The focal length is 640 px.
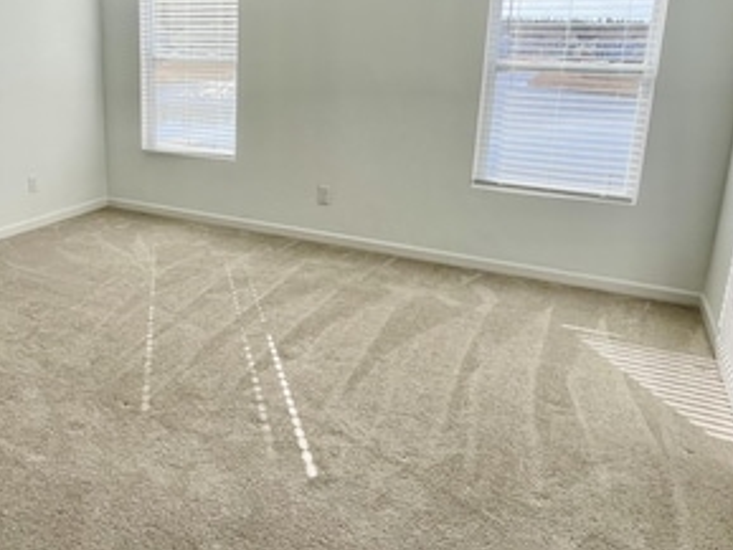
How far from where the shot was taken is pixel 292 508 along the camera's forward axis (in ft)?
7.22

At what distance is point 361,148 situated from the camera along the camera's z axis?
4476 mm

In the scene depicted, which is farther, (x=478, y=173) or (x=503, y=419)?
(x=478, y=173)

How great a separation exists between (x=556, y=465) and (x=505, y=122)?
2248mm

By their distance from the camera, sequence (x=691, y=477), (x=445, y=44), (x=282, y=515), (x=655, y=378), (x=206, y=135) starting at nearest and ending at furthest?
(x=282, y=515) → (x=691, y=477) → (x=655, y=378) → (x=445, y=44) → (x=206, y=135)

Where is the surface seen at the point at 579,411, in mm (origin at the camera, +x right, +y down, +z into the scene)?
(806, 521, 2989)

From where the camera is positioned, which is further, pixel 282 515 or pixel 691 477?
pixel 691 477

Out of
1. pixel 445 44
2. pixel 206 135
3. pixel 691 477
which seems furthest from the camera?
pixel 206 135

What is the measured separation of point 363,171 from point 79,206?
246 cm

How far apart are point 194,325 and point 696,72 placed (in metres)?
2.99

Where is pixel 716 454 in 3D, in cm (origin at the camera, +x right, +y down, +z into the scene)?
(121, 62, 282)

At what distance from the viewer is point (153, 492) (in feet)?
7.08

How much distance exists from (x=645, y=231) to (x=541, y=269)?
23.8 inches

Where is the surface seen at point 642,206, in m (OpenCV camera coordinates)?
(1.50, -0.44, 4.09)

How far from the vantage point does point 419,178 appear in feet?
14.5

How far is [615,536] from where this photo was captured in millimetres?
2307

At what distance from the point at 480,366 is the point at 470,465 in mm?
775

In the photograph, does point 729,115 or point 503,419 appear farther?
point 729,115

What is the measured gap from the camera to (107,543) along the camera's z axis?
1.93 m

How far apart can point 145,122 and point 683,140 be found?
12.2ft

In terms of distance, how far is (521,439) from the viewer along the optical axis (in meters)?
2.75

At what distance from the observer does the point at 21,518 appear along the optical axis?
1955 millimetres

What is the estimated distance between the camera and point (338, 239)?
475 centimetres
